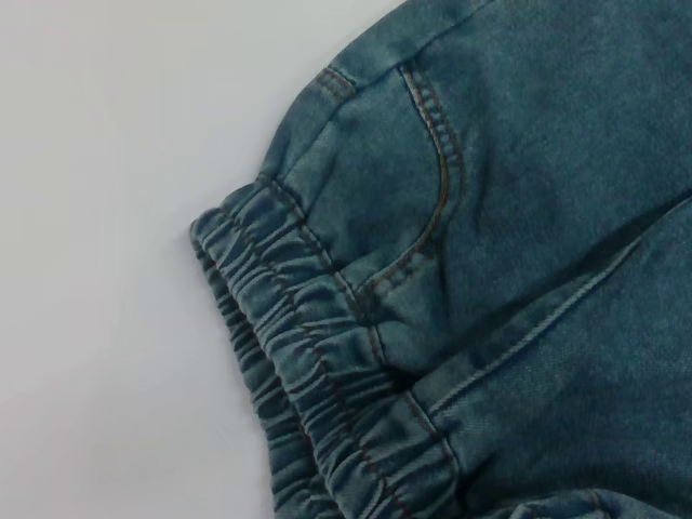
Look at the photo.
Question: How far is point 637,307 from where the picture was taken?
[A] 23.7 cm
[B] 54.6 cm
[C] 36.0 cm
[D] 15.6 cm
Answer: A

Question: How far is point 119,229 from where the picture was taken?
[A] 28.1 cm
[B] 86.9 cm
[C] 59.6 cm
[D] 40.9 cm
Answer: A

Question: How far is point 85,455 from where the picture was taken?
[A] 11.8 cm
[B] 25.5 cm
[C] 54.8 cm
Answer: B

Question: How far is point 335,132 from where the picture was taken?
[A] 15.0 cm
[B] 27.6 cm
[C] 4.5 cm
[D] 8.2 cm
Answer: B

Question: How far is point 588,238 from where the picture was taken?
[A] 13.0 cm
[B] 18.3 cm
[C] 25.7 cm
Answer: C

